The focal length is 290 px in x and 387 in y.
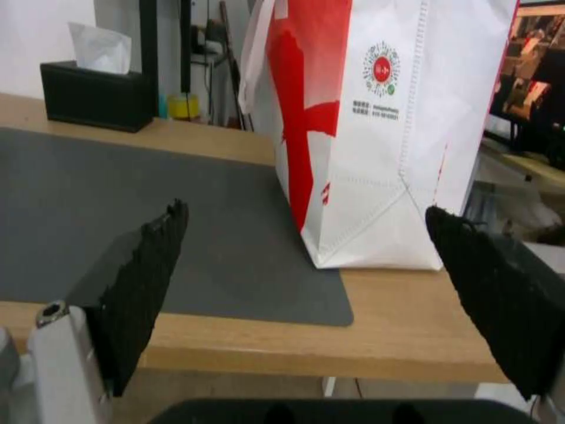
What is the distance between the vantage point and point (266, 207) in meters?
0.49

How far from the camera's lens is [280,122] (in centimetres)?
39.1

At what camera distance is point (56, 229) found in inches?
14.41

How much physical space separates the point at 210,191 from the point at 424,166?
344 millimetres

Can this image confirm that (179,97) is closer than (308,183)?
No

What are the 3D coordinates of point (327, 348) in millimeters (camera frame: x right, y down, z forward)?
(45, 107, 292)

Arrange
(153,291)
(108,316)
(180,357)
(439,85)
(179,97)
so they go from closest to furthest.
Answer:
1. (108,316)
2. (153,291)
3. (180,357)
4. (439,85)
5. (179,97)

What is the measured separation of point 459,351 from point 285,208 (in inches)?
11.43

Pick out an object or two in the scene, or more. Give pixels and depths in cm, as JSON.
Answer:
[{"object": "bag", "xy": [365, 118], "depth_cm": 32.6}]

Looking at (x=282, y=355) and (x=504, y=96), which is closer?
(x=282, y=355)

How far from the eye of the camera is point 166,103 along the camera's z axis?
3.405 ft

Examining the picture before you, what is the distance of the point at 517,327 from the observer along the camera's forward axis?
0.264ft

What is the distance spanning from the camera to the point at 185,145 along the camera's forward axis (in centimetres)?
67.4

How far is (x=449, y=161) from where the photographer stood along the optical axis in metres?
0.36

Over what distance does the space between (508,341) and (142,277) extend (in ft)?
0.37

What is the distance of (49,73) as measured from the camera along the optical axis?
625mm

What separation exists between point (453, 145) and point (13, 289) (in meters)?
0.51

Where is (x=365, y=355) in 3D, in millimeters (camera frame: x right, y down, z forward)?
(85, 113, 293)
